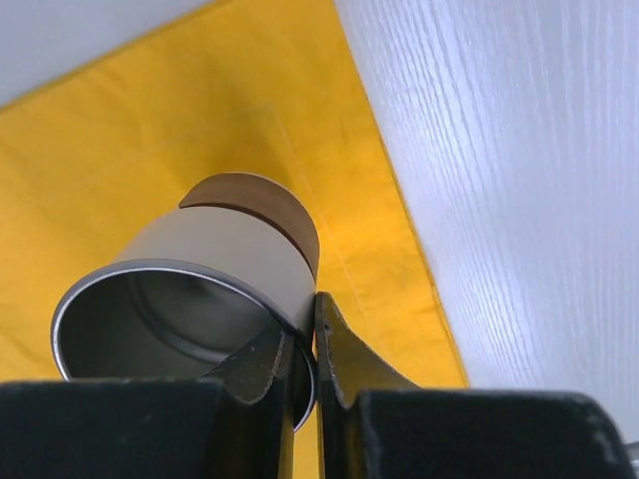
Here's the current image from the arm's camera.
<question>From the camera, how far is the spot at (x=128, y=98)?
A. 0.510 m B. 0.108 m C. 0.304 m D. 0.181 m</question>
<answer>D</answer>
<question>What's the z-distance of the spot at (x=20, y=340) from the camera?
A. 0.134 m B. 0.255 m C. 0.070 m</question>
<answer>B</answer>
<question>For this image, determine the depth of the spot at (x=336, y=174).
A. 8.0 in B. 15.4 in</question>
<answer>A</answer>
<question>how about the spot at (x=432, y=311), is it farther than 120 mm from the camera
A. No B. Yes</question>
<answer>B</answer>
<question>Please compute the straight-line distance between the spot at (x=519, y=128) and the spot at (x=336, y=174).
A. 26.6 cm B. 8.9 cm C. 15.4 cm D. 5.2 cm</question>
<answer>B</answer>
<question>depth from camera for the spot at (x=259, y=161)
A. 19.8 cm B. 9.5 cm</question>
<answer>A</answer>
